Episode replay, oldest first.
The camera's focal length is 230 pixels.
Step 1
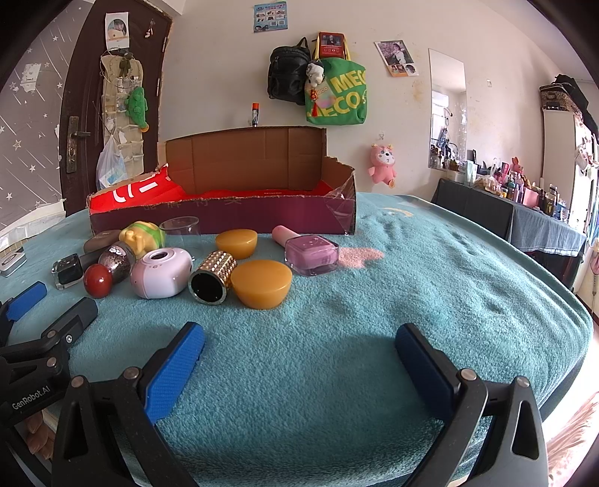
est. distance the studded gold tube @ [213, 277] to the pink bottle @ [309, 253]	2.8 inches
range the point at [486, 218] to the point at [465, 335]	41.3 inches
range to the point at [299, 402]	3.0 inches
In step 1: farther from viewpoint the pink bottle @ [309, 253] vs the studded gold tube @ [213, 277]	The pink bottle
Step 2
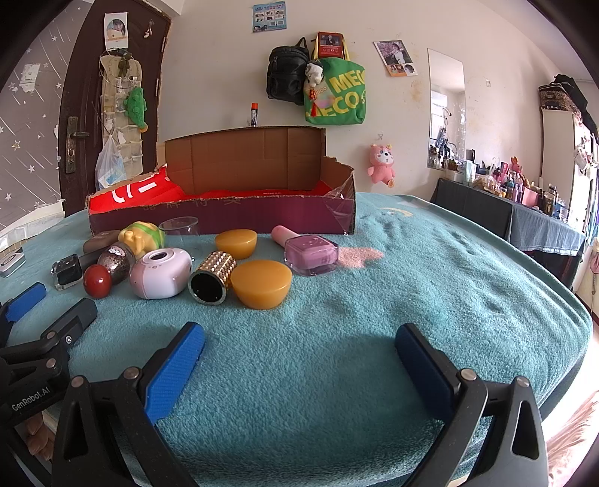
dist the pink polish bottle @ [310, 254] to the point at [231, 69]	56.8 inches
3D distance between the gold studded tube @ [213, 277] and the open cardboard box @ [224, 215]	4.6 inches
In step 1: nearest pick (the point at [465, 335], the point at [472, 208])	The point at [465, 335]
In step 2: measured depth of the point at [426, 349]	3.0 inches
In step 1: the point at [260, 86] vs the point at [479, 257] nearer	The point at [479, 257]
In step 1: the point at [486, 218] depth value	30.9 inches
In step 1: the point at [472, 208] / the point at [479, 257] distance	39.5 inches
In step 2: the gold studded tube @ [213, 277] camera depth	5.1 inches
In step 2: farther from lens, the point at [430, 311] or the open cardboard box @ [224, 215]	The open cardboard box @ [224, 215]
